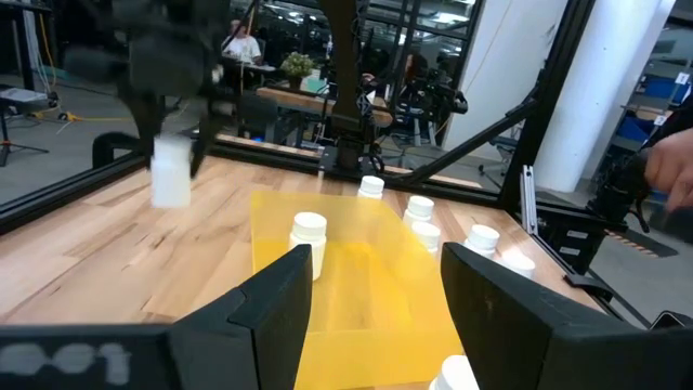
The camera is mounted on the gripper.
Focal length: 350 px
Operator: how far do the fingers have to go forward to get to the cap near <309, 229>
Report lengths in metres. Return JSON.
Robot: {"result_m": 0.238}
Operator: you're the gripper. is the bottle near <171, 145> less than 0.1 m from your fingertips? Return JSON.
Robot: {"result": false}
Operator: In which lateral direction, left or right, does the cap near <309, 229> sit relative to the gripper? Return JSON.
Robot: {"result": "left"}
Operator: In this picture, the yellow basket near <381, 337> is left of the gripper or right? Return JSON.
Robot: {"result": "right"}
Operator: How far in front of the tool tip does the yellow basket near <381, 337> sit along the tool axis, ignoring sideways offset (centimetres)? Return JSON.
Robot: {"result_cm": 10.8}
